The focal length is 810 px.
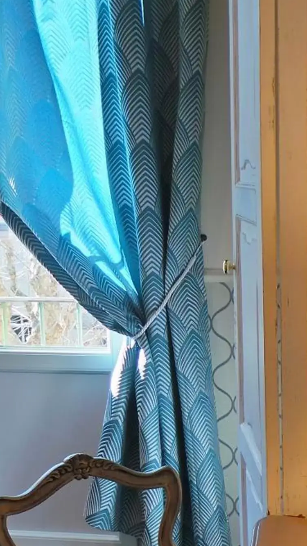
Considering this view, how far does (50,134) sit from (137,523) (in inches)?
50.4

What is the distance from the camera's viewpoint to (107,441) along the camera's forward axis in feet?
8.52

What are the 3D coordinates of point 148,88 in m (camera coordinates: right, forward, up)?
(-0.01, 2.51, 0.54)

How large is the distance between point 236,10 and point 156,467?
137 centimetres

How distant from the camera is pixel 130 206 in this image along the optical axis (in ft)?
8.53

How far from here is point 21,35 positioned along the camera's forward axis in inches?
103

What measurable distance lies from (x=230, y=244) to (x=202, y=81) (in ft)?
1.67

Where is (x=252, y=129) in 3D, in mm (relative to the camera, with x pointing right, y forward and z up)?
(198, 1642, 279)

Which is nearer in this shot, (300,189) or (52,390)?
(300,189)

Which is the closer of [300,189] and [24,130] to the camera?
[300,189]

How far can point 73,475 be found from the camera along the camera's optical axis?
4.80ft

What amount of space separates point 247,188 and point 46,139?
3.52ft

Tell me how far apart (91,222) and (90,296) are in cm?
24

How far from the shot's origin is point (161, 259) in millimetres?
2567

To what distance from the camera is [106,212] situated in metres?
2.63

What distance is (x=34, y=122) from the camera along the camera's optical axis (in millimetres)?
2633

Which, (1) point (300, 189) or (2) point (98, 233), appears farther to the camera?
(2) point (98, 233)

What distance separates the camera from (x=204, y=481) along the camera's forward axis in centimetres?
255

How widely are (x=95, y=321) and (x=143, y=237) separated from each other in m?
0.43

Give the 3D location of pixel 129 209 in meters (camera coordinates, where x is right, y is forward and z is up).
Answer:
(-0.07, 2.60, 0.19)

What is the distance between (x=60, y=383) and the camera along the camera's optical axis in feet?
9.32
